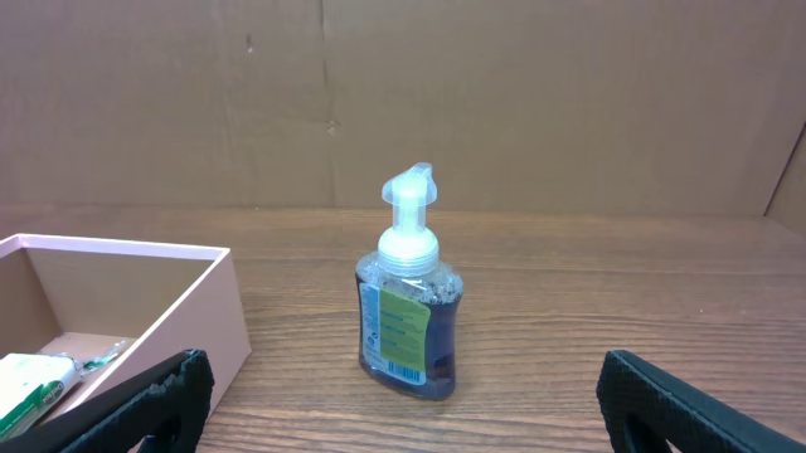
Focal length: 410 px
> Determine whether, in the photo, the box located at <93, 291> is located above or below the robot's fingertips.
above
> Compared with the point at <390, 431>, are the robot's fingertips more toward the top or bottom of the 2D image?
top
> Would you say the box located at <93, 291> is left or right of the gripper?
left
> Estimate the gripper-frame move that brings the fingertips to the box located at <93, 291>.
0.262 m left, 0.124 m down, 0.217 m forward
